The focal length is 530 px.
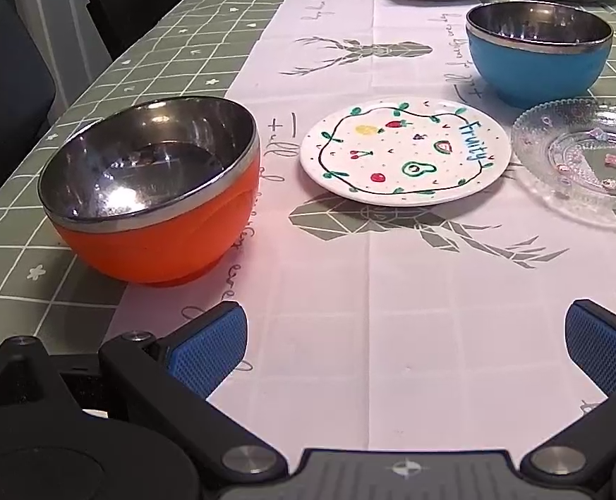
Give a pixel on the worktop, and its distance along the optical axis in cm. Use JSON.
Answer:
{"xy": [178, 21], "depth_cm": 70.8}

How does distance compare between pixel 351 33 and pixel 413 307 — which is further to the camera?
pixel 351 33

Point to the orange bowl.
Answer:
[153,190]

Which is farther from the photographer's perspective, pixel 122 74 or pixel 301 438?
pixel 122 74

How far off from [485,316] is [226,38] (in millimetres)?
513

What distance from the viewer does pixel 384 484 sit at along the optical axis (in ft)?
0.195

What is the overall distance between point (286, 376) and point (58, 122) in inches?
15.92

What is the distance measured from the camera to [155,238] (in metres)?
0.239

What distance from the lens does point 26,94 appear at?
0.560 metres

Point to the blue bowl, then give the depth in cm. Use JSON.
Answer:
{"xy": [538, 53], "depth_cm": 33.7}

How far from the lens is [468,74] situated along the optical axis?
0.458 meters

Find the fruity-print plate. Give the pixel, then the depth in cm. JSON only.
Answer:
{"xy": [405, 149], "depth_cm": 36.0}

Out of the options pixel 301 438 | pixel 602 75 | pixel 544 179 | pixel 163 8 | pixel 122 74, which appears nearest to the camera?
pixel 301 438

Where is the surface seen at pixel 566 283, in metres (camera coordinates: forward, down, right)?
(0.250, 0.020, 0.133)

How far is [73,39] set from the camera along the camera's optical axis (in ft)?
4.104

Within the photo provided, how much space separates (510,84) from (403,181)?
136mm

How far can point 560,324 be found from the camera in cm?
23.1

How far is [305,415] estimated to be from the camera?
8.65 inches

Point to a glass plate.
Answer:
(612, 155)

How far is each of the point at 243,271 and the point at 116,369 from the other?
0.669 feet

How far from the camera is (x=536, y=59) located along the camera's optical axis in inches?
13.51

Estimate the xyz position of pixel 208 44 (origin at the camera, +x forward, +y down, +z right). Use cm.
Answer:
(61.0, -24.8, -13.0)
